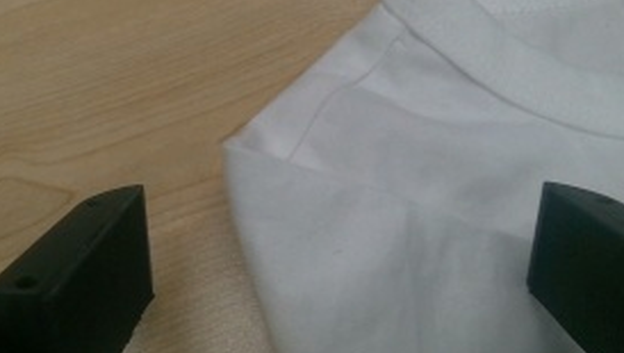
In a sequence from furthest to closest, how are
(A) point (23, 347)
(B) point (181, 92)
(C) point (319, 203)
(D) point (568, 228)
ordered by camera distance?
(B) point (181, 92) > (C) point (319, 203) > (D) point (568, 228) > (A) point (23, 347)

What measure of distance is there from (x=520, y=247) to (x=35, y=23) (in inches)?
5.46

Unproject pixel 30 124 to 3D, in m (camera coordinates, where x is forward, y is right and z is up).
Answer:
(0.122, -0.072, 0.013)

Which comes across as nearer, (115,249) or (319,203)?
(115,249)

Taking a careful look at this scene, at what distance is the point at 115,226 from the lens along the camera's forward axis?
0.077 metres

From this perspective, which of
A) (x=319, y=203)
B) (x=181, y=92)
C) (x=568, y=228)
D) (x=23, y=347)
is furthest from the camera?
(x=181, y=92)

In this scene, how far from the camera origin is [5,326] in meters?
0.059

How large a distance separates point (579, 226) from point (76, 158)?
4.26 inches

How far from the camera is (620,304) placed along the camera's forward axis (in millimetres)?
74

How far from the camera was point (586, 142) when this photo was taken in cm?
12.4

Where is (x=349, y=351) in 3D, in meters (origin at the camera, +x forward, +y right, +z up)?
(0.096, 0.007, -0.034)

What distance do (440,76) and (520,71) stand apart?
0.069ft

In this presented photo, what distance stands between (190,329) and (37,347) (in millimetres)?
45

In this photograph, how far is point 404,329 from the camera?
0.099 meters

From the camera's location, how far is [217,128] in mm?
123

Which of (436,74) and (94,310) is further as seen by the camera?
(436,74)

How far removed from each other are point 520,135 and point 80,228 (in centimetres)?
10.1

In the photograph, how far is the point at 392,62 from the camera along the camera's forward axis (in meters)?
0.132

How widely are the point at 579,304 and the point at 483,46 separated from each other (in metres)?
0.077

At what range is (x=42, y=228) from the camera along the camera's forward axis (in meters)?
0.111

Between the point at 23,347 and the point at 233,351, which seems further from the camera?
the point at 233,351

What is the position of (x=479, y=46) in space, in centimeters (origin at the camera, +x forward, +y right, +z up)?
(13.5, 4.5, 3.5)

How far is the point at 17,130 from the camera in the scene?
12.1 centimetres
